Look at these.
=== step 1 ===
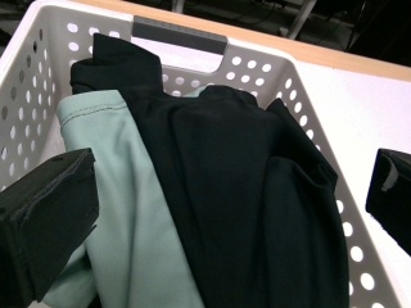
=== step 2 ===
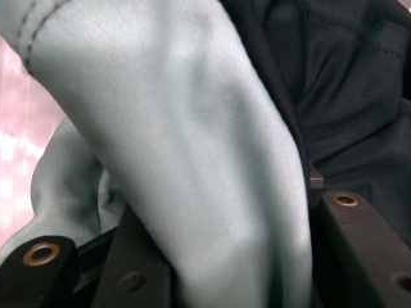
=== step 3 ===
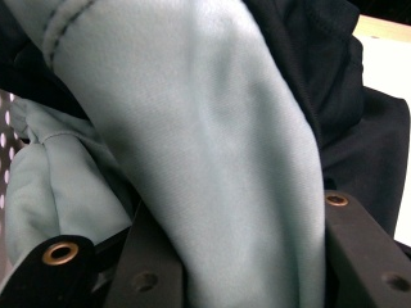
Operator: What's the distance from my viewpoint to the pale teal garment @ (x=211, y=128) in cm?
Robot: Close to 6.3 cm.
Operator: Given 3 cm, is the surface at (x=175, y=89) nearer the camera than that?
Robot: no
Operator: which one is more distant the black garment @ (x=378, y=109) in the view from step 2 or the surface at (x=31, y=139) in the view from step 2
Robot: The more distant is the surface at (x=31, y=139) in the view from step 2.
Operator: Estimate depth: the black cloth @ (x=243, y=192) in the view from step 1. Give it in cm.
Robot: 14.6 cm from the camera.
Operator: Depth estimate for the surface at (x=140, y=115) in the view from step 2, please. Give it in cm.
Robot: It's roughly 5.2 cm from the lens.
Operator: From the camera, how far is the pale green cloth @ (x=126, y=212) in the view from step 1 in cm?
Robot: Its depth is about 13.0 cm.
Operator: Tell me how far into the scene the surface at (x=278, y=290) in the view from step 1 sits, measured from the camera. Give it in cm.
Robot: Around 13.7 cm.
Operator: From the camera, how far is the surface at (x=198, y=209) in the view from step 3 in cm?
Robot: Roughly 6.1 cm from the viewpoint.
